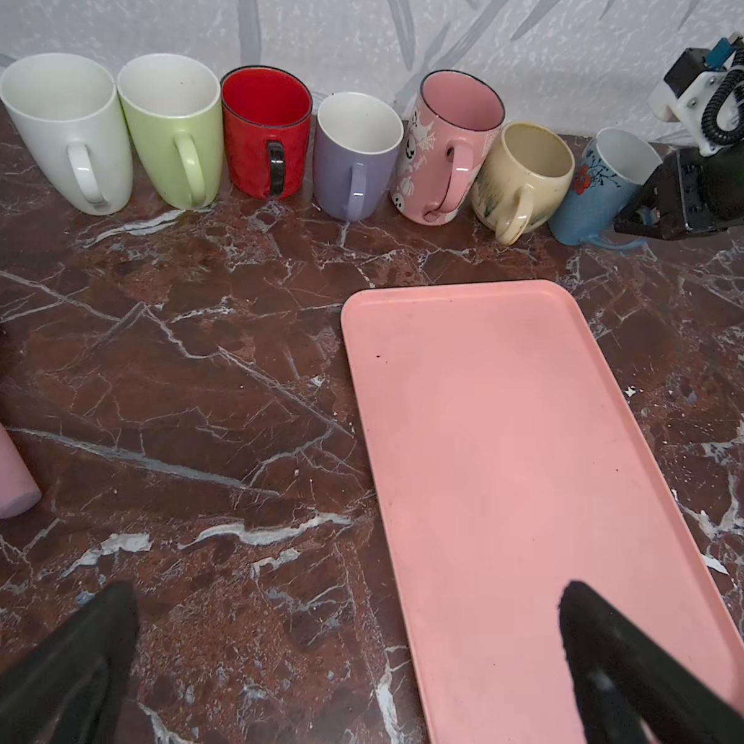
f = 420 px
**If a bug swapped left and right in a detector, which object would it wrongly call the right one, the blue mug at (580, 218) or the red mug at (266, 97)?**
the red mug

**To swap the places of the purple mug at (361, 130) and the white mug at (59, 97), which way in the image must the purple mug at (361, 130) move, right or left?**
left

**In the camera image, which way should you not move to go from the purple mug at (361, 130) toward the white mug at (59, 97), left or right?**
right

**Turn this picture upside down. Is the blue mug at (580, 218) then on the right or left of the red mug at (266, 97)?**
left

**Turn the image upside down: which of the green mug at (167, 86) or the blue mug at (580, 218) would now appear lower?**
the green mug

